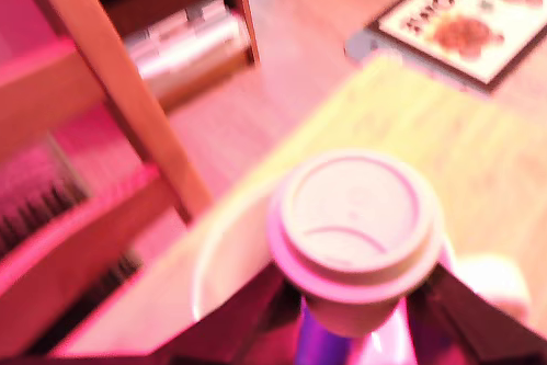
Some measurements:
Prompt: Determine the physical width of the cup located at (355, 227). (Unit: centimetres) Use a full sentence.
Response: Measured across, the cup located at (355, 227) comes to 3.4 cm.

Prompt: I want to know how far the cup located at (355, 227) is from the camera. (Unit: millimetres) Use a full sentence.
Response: The distance between the lens and the cup located at (355, 227) is 96 mm.

